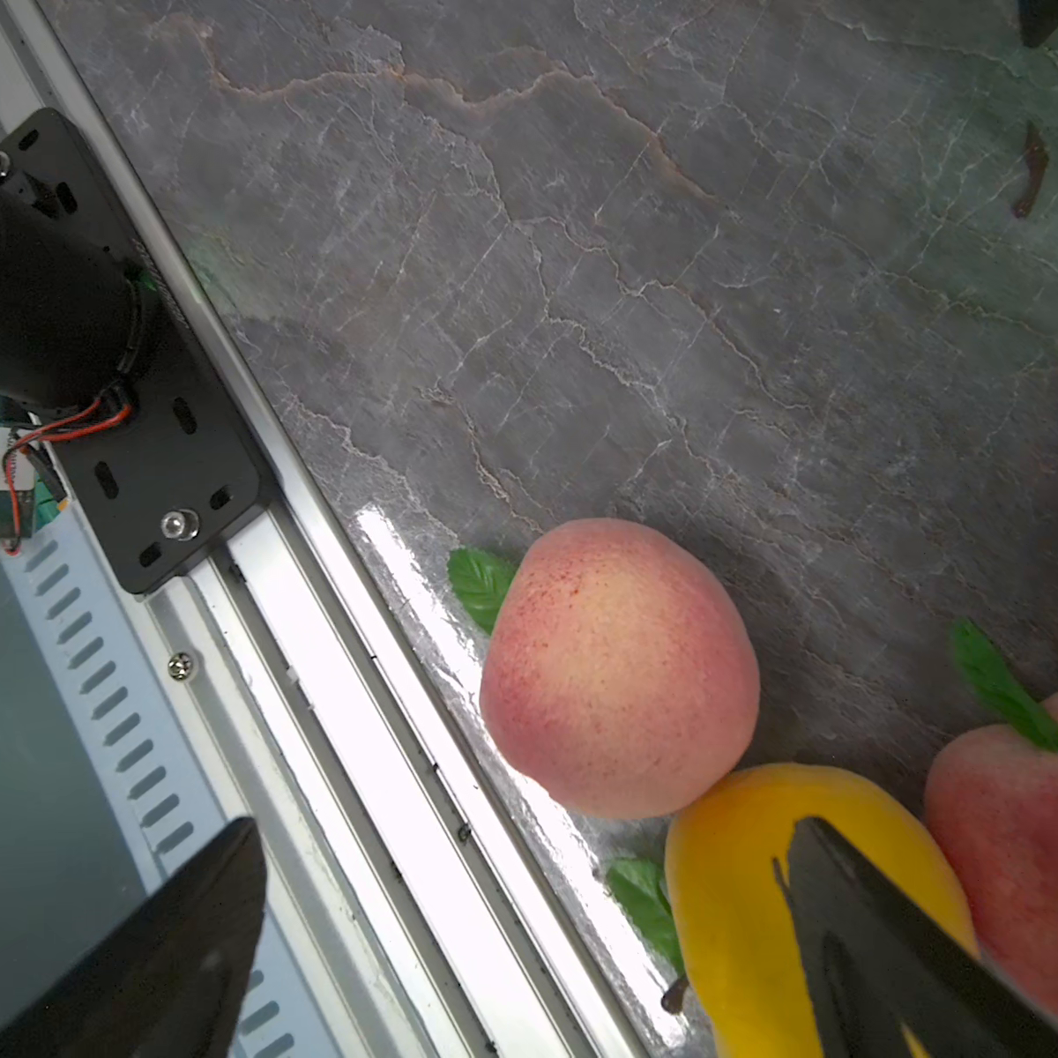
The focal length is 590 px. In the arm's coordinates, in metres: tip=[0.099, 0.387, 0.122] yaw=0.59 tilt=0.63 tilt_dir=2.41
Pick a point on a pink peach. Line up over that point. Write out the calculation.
Pink peach: at (619, 667)
Spot straight below the gripper: (556, 775)
Offset right in the image: about 0.015 m
Offset up in the image: about 0.025 m
Image right, in the arm's axes = (cos(yaw), sin(yaw)) = (cos(0.59), sin(0.59)) = (0.831, 0.556)
Image up, in the arm's axes = (-sin(yaw), cos(yaw)) = (-0.556, 0.831)
Move = offset right * image right + offset up * image up = 0.015 * (0.831, 0.556) + 0.025 * (-0.556, 0.831) = (-0.001, 0.029) m
Target = tip + move = (0.099, 0.387) + (-0.001, 0.029) = (0.098, 0.416) m
Length of the move = sqrt((-0.001)^2 + 0.029^2) = 0.029 m
Lined up to begin with (within 0.02 m)? 0.029 >= 0.02, so no
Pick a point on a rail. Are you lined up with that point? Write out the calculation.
Rail: at (339, 733)
Spot straight below the gripper: (556, 775)
Offset right in the image: about -0.090 m
Offset up in the image: about -0.006 m (measured parallel to the ground, though from here the point appears above the landing spot)
Image right, in the arm's axes = (cos(yaw), sin(yaw)) = (cos(0.59), sin(0.59)) = (0.831, 0.556)
Image up, in the arm's axes = (-sin(yaw), cos(yaw)) = (-0.556, 0.831)
Move = offset right * image right + offset up * image up = -0.090 * (0.831, 0.556) + (-0.006) * (-0.556, 0.831) = (-0.071, -0.055) m
Target = tip + move = (0.099, 0.387) + (-0.071, -0.055) = (0.028, 0.332) m
Length of the move = sqrt((-0.071)^2 + (-0.055)^2) = 0.090 m
Lined up (within 0.02 m)? 0.090 >= 0.02, so no
